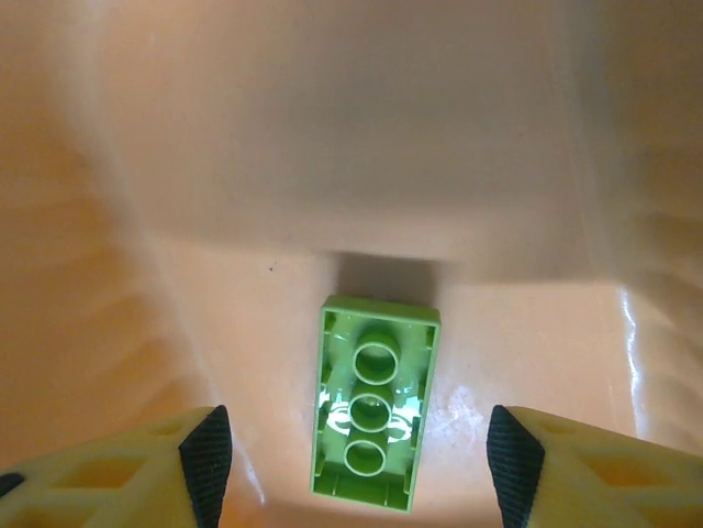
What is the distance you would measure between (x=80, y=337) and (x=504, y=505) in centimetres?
11.1

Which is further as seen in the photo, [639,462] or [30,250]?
[30,250]

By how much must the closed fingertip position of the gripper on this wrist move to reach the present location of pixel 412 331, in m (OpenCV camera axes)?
(0.015, -0.017, 0.025)

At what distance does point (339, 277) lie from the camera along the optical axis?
12.7cm

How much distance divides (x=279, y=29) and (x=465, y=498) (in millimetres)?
154

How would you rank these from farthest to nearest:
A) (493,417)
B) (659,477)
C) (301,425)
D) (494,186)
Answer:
1. (301,425)
2. (494,186)
3. (493,417)
4. (659,477)

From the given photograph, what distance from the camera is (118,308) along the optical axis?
0.417 ft

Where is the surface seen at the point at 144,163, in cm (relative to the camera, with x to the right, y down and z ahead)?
(-6.1, -3.1, 12.5)

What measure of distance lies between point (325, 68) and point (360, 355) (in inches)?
3.07

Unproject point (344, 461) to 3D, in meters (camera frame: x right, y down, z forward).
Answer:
(-0.003, 0.058, 0.129)

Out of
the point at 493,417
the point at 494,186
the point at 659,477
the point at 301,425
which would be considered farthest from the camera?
the point at 301,425

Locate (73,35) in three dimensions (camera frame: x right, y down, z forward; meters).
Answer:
(-0.076, -0.063, 0.115)

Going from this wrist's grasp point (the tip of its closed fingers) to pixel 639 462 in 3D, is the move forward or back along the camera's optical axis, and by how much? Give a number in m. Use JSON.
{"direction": "back", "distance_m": 0.026}

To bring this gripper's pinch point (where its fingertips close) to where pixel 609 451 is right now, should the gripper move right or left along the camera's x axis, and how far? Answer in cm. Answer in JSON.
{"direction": "right", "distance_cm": 4.0}

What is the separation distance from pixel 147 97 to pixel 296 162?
4.6cm

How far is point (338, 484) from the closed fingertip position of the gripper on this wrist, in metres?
0.054

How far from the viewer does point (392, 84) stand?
11.0 cm

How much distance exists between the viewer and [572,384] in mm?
126

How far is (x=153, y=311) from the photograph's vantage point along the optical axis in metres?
0.135

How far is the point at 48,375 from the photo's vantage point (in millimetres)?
105

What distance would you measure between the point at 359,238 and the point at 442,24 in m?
0.058

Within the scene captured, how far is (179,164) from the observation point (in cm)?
12.4

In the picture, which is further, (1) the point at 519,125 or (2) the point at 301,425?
(2) the point at 301,425

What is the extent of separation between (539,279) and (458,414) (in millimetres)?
50

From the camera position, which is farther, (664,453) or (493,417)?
(493,417)

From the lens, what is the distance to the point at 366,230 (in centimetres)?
12.2

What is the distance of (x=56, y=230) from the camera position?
0.115 m
